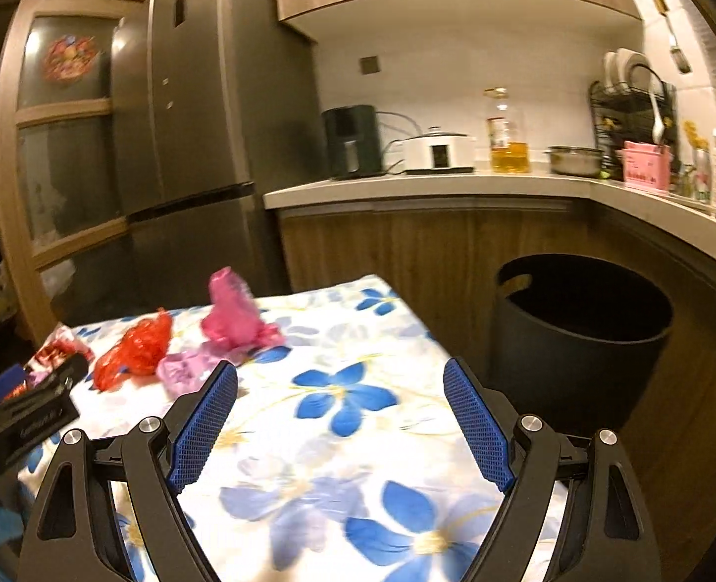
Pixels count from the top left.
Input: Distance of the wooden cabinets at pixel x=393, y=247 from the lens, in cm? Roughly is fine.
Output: 87
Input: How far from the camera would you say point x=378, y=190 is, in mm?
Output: 799
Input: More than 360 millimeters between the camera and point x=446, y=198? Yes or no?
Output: yes
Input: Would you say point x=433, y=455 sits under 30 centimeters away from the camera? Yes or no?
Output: yes
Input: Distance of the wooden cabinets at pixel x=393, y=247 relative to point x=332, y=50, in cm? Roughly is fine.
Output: 107
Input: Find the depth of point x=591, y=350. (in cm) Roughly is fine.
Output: 17
